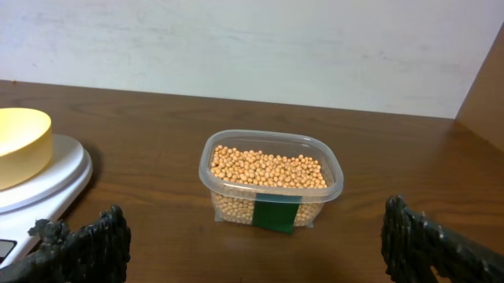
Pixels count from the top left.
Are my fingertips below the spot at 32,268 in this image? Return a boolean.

False.

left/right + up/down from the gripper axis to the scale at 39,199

Left: 22.2cm, down: 9.6cm.

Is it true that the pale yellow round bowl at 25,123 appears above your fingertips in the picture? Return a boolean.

True.

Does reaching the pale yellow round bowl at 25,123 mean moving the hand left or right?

Left.

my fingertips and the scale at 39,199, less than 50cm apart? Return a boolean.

True

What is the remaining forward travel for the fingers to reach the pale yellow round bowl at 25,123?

21.8cm.

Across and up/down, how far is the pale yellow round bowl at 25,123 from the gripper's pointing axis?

Left: 27.7cm, down: 3.9cm.

